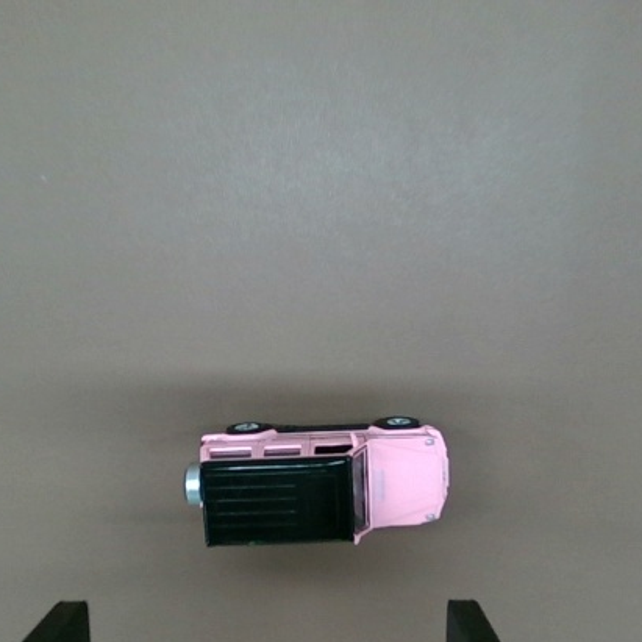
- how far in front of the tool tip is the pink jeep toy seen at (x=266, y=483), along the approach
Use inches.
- Close to 4.8 inches.
